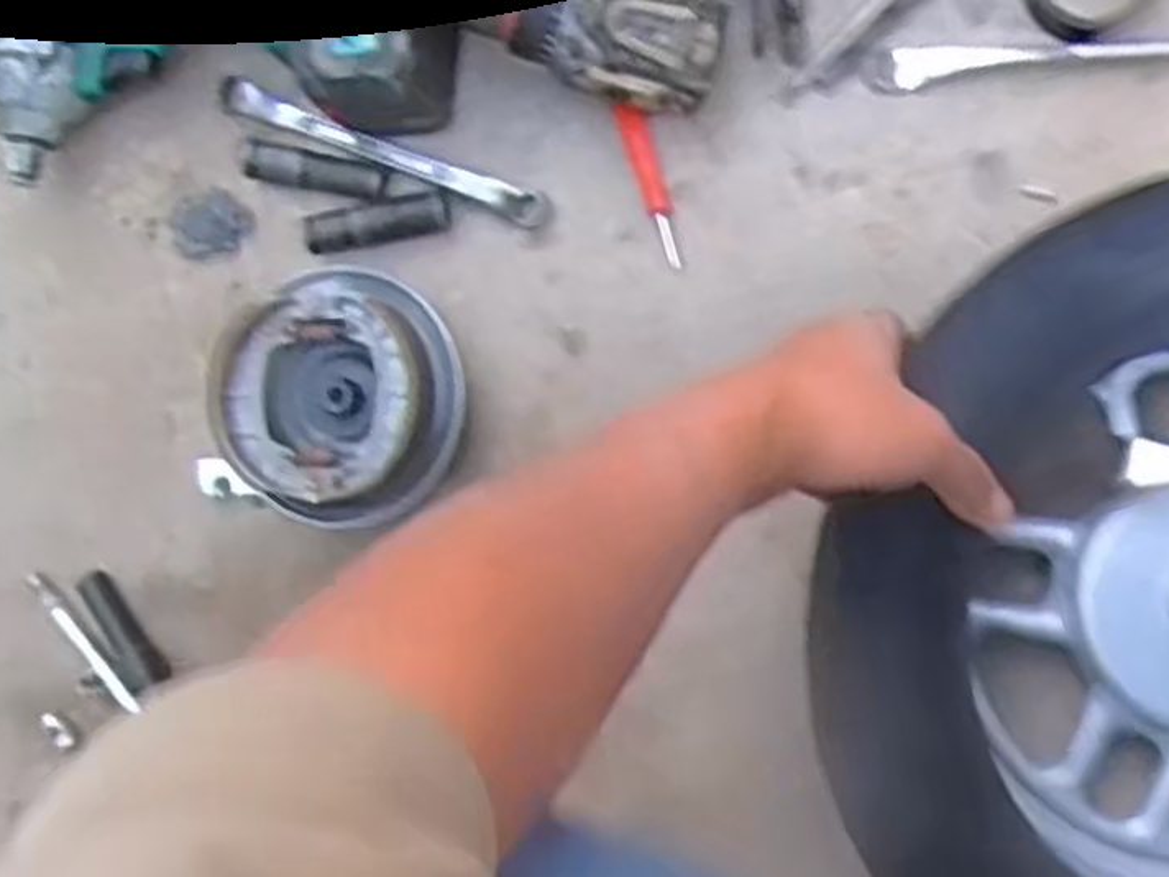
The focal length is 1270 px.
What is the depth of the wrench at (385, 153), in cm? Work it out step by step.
Edge pixels: (220, 90), (552, 218)
True size across the view ≈ 18.0 cm
Apparent size = sqrt((552 - 220)^2 + (218 - 90)^2) = 356 px
Depth = focal length * true size / apparent size = 1270 * 18.0 / 356 = 64.2 cm
